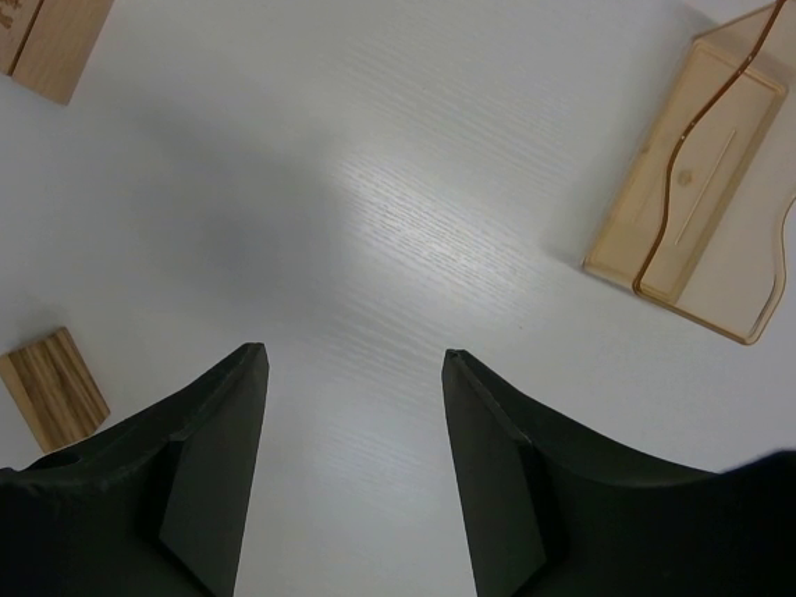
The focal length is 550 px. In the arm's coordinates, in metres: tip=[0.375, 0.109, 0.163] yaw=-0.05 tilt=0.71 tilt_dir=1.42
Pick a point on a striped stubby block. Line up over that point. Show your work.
Striped stubby block: at (50, 387)
Where the gripper would land: (329, 273)
Gap right in the picture ≈ -0.153 m
Gap up in the picture ≈ -0.056 m
Picture right, in the arm's axes = (cos(yaw), sin(yaw)) = (cos(-0.05), sin(-0.05)) = (0.999, -0.050)
Picture up, in the arm's axes = (-sin(yaw), cos(yaw)) = (0.050, 0.999)
Move = gap right * picture right + gap up * picture up = -0.153 * (0.999, -0.050) + (-0.056) * (0.050, 0.999) = (-0.156, -0.048) m
New position = tip + move = (0.375, 0.109) + (-0.156, -0.048) = (0.219, 0.061) m
Length of the move = sqrt((-0.156)^2 + (-0.048)^2) = 0.163 m
Lined up before moving (within 0.02 m)? 0.163 >= 0.02, so no
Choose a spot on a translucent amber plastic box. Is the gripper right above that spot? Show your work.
Translucent amber plastic box: at (697, 189)
Where the gripper would land: (329, 273)
Gap right in the picture ≈ 0.230 m
Gap up in the picture ≈ 0.049 m
Picture right, in the arm's axes = (cos(yaw), sin(yaw)) = (cos(-0.05), sin(-0.05)) = (0.999, -0.050)
Picture up, in the arm's axes = (-sin(yaw), cos(yaw)) = (0.050, 0.999)
Move = gap right * picture right + gap up * picture up = 0.230 * (0.999, -0.050) + 0.049 * (0.050, 0.999) = (0.232, 0.037) m
New position = tip + move = (0.375, 0.109) + (0.232, 0.037) = (0.607, 0.146) m
Length of the move = sqrt(0.232^2 + 0.037^2) = 0.235 m
Lined up (within 0.02 m)? 0.235 >= 0.02, so no
